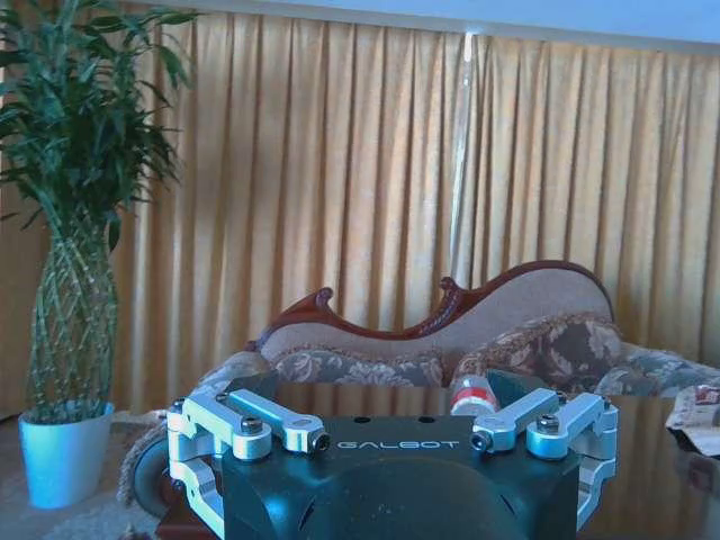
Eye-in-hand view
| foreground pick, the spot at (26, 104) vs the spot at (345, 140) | The spot at (26, 104). |
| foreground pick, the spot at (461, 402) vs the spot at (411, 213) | The spot at (461, 402). |
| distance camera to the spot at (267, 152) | 8 ft. |
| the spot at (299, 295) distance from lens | 8 ft. |
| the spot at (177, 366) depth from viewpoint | 8 ft. |
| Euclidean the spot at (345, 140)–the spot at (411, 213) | 2 ft. |
